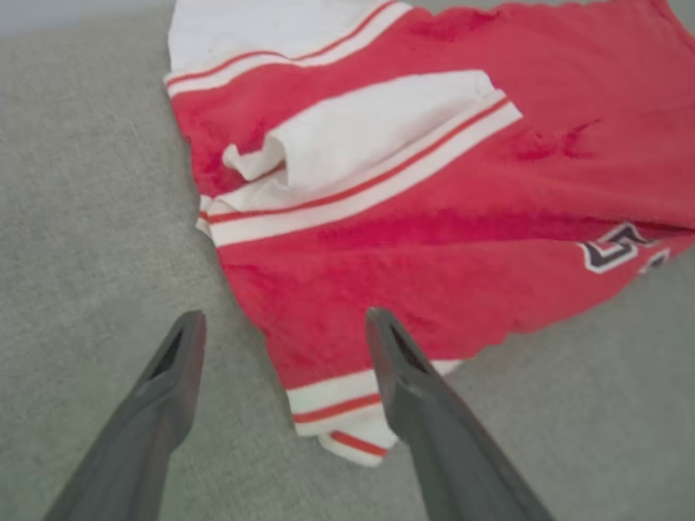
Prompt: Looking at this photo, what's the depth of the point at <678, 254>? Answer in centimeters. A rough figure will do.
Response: 27 centimetres

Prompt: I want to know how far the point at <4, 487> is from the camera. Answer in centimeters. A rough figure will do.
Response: 13 centimetres

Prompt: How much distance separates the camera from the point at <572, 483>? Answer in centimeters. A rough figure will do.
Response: 20 centimetres

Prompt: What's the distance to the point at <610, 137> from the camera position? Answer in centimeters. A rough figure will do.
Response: 27 centimetres

